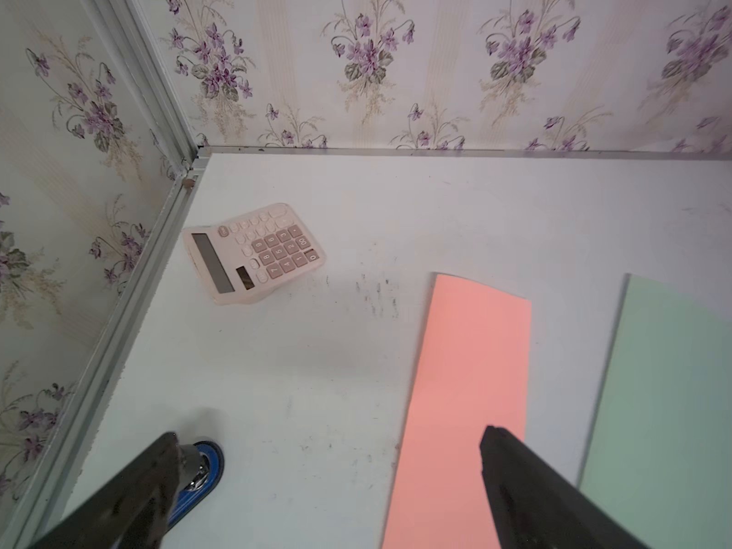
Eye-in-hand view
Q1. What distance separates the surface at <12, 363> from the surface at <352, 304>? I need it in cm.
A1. 36.5 centimeters

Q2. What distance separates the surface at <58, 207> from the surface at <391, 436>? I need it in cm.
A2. 44.8 centimeters

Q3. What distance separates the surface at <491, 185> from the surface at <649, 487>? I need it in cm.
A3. 38.1 centimeters

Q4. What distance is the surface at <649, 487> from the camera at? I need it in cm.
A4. 30.4 centimeters

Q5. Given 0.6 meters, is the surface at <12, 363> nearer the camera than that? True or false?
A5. True

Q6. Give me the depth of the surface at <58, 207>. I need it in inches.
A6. 12.9 inches

